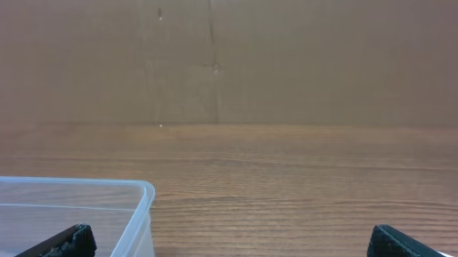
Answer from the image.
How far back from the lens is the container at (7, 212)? 12.4 in
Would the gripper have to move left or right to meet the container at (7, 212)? left
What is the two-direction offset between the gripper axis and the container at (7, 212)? left 9.6 in, then down 5.4 in
